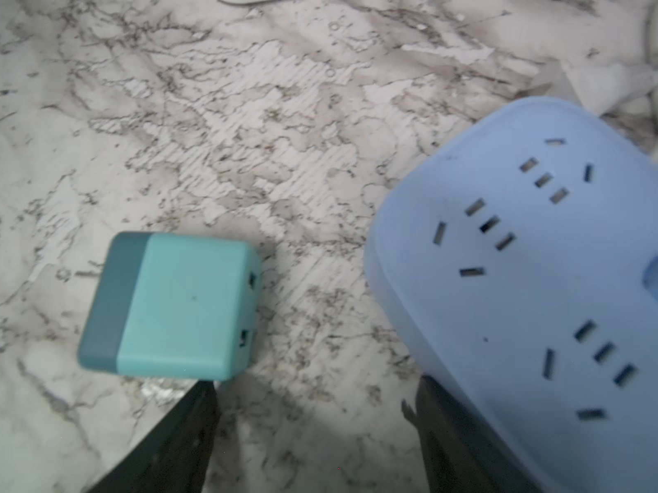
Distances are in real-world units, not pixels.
range point [326, 68] to point [514, 234] - 114mm.
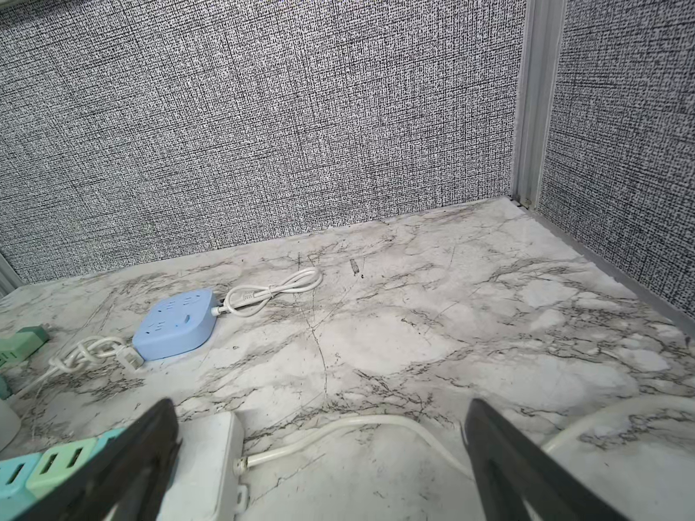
range point [496, 252] to point [81, 252] - 856mm.
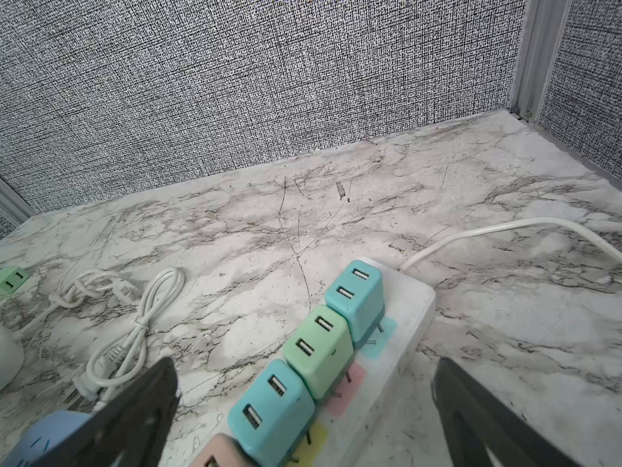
range point [416, 158] to point [365, 207] - 132mm.
